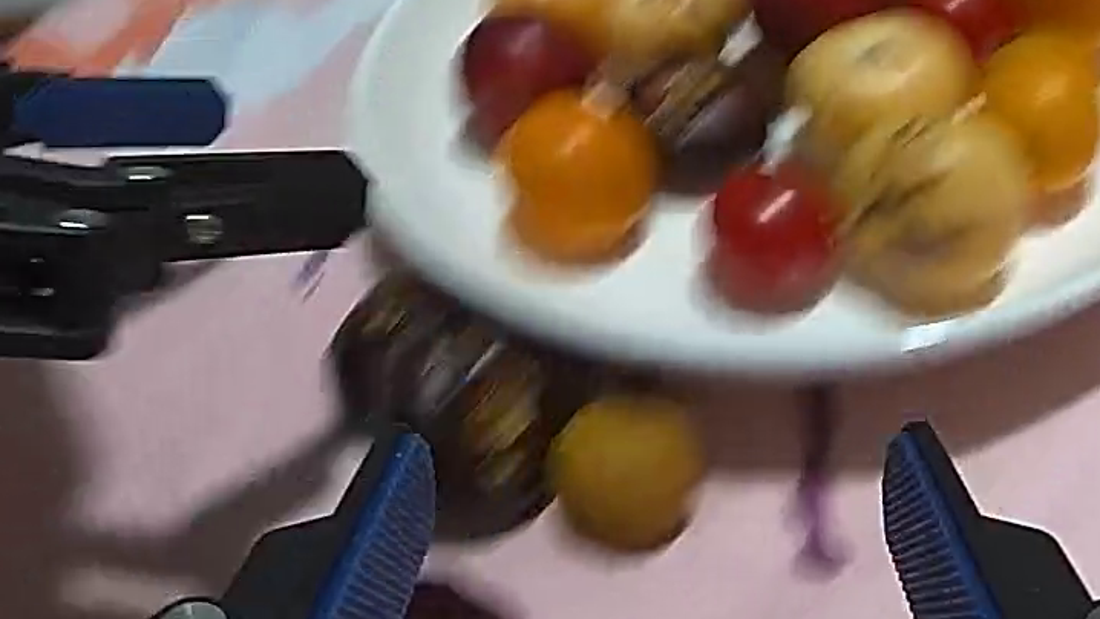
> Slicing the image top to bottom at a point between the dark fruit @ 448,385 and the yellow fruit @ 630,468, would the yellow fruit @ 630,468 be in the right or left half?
right
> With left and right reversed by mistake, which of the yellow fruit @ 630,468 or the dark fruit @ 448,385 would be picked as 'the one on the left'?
the yellow fruit
